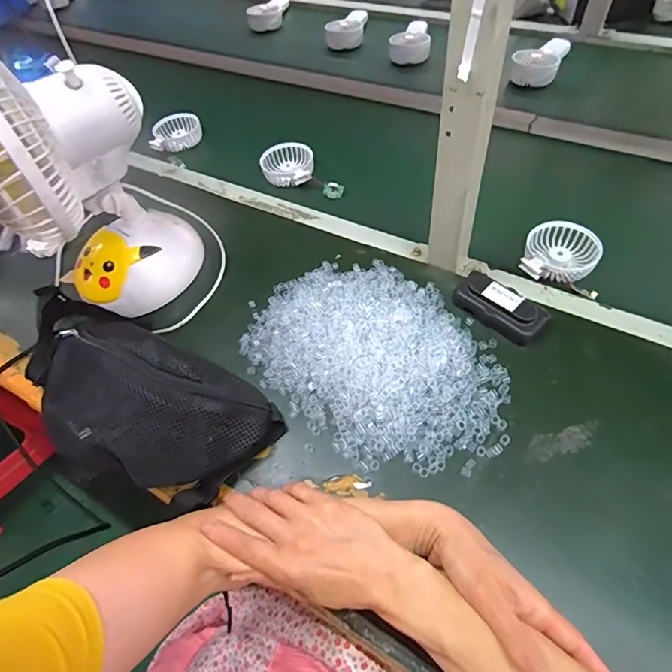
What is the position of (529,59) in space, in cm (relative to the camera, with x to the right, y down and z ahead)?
(37.1, -53.1, 85.4)

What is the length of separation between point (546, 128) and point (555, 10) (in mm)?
460

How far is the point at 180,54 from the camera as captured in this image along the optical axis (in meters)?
1.096

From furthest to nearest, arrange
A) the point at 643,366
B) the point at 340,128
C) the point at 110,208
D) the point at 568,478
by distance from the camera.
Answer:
the point at 340,128, the point at 110,208, the point at 643,366, the point at 568,478

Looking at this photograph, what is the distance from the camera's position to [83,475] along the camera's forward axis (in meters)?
1.188

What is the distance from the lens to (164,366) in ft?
1.504

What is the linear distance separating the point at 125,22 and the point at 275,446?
1.463 m

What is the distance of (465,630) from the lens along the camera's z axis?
31.1cm

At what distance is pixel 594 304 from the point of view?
0.537 meters

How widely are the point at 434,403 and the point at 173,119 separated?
76.8 cm

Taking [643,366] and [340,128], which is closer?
[643,366]

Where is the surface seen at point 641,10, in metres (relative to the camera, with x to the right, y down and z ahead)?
(0.681, -0.726, 0.994)

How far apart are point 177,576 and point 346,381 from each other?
0.240 m

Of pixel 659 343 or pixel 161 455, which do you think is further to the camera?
pixel 659 343

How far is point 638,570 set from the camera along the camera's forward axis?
14.53 inches

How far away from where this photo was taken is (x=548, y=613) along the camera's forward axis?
0.323 metres

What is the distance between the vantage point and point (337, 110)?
3.295 ft

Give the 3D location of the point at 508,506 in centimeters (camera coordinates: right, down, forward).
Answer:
(15.8, 15.6, 40.9)

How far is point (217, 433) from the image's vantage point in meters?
0.436

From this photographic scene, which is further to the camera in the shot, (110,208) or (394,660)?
(110,208)

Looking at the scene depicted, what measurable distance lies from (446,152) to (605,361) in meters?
0.282

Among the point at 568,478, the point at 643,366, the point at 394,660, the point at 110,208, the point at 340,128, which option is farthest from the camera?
the point at 340,128

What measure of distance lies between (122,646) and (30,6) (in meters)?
1.758
